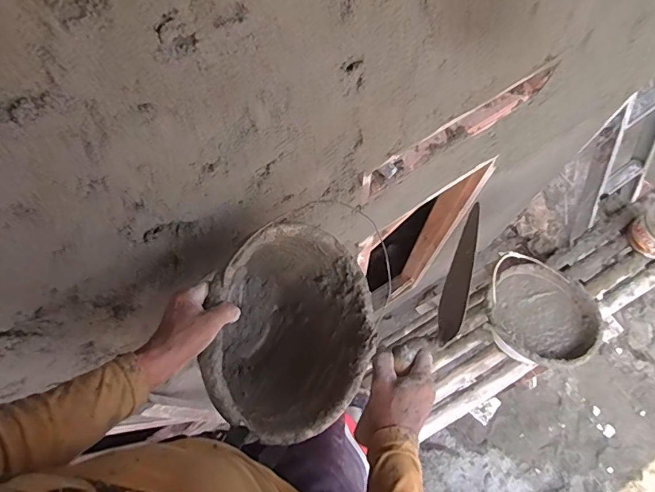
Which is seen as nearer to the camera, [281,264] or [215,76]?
[215,76]

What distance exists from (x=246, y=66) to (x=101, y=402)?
0.35m

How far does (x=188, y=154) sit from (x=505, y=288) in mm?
984

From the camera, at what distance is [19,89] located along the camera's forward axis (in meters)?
0.33

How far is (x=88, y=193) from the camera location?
1.490 ft

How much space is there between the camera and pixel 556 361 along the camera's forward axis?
43.99 inches

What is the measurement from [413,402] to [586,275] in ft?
3.66

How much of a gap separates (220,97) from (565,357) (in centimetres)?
105.8

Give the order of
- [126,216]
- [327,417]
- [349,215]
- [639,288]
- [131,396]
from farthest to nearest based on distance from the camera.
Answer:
1. [639,288]
2. [349,215]
3. [327,417]
4. [126,216]
5. [131,396]

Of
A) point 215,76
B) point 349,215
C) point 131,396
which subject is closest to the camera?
point 215,76

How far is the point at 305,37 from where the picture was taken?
44.3 cm

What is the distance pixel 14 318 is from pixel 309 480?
42.0 cm

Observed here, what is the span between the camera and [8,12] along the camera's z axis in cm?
28.1

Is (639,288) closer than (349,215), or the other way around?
(349,215)

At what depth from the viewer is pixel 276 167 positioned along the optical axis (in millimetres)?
620

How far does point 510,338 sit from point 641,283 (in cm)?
53.2

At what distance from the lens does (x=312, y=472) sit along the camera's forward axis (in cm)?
59.0

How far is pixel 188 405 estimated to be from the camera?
1369 mm

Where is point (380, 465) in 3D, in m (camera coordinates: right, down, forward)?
(0.053, 0.220, 0.456)

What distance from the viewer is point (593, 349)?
1121mm

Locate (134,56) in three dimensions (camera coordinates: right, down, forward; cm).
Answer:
(-15.0, -14.7, 35.5)

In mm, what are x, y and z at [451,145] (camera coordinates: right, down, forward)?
(260, -211, 955)

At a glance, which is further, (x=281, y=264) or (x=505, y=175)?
(x=505, y=175)
